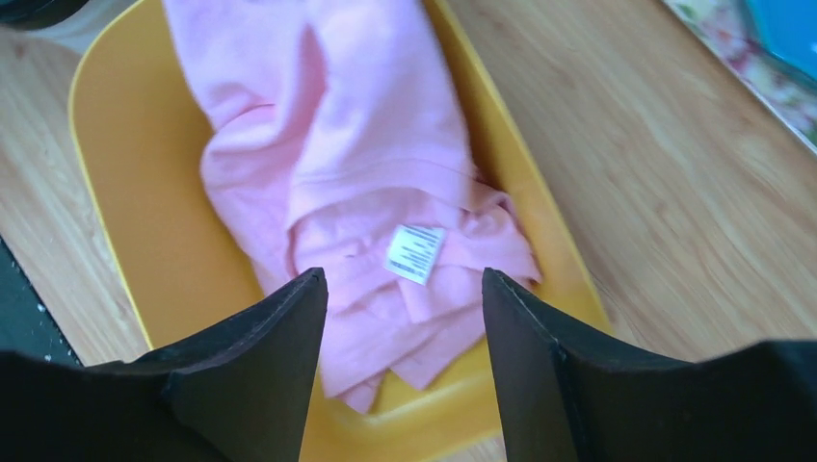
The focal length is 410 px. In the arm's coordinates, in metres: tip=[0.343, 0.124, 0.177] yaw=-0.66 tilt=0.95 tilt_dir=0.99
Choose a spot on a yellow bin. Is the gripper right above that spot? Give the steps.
Yellow bin: pixel (140, 127)
Going straight down, the gripper lands at: (418, 268)
Gap right in the picture: about -0.168 m
Gap up in the picture: about 0.089 m
Picture right, in the arm's axes = (cos(yaw), sin(yaw)) = (cos(-0.66), sin(-0.66)) = (0.790, -0.613)
Picture up, in the arm's axes = (-sin(yaw), cos(yaw)) = (0.613, 0.790)
Move = gap right * picture right + gap up * picture up = -0.168 * (0.790, -0.613) + 0.089 * (0.613, 0.790) = (-0.078, 0.173) m
Goal = tip + move = (0.343, 0.124) + (-0.078, 0.173) = (0.265, 0.297) m
Length of the move = sqrt((-0.078)^2 + 0.173^2) = 0.190 m
Lined up (within 0.02 m)? 0.190 >= 0.02, so no
